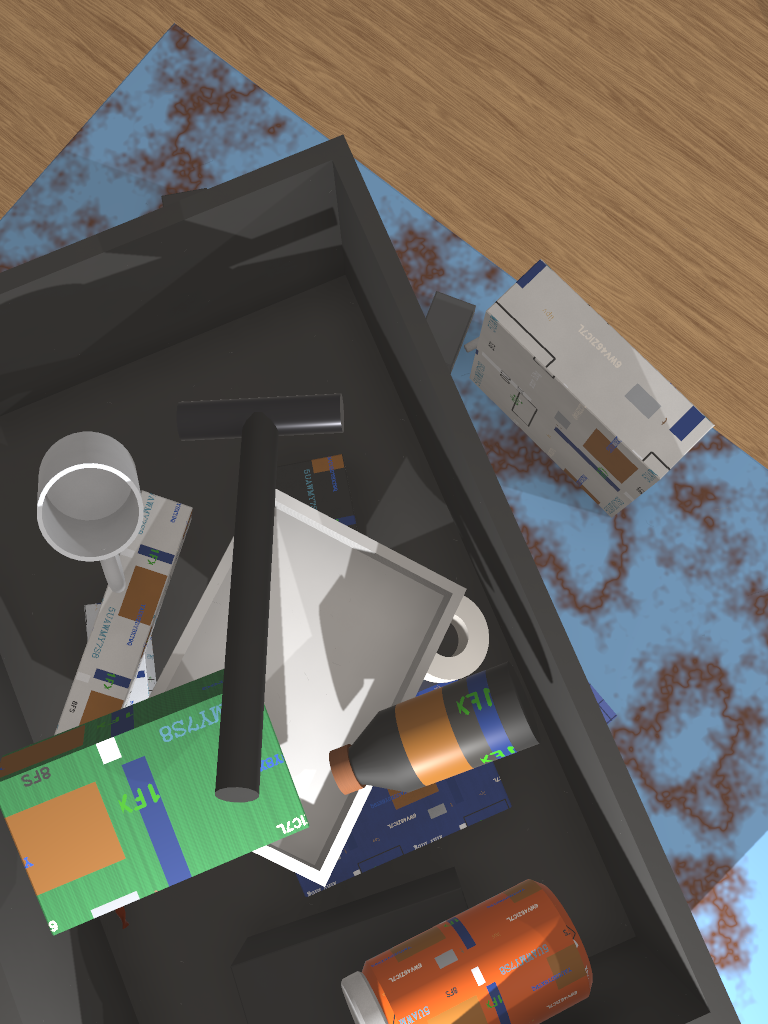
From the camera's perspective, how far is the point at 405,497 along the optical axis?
0.963 meters

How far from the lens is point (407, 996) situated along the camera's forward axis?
733 millimetres

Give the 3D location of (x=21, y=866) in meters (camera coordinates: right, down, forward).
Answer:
(-0.243, 0.238, 0.800)

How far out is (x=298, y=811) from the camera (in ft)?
2.377

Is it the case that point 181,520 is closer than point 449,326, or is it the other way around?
point 181,520

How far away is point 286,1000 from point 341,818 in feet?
0.438

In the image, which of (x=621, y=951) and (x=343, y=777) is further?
(x=621, y=951)

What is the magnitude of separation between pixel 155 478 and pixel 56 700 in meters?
0.192

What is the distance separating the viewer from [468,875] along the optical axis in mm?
919

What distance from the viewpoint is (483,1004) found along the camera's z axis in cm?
73.5

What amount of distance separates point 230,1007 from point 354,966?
0.485ft

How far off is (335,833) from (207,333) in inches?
16.69

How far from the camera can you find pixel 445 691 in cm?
75.8

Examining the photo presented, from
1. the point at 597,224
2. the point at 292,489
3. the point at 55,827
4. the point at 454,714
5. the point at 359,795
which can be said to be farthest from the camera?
the point at 597,224

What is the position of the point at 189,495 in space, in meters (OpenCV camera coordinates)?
(-0.157, -0.013, 0.964)

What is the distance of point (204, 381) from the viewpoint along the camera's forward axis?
978mm

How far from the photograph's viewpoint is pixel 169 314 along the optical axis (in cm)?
91.5

